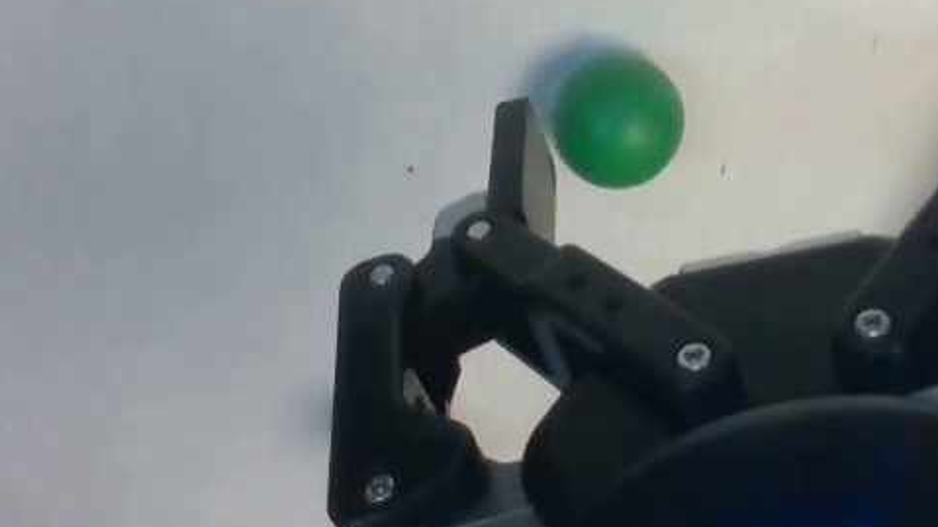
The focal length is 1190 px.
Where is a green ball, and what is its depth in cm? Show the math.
Location: (619, 120)
Opposite edges: (571, 168), (664, 75)
Apparent span = sqrt((664 - 571)^2 + (168 - 75)^2) = 132 px
True span: about 4.2 cm
Depth = focal length * true span / apparent span = 1190 * 4.2 / 132 = 37.9 cm
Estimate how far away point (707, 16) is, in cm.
39.4
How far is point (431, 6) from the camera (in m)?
0.39
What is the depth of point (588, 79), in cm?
38.1
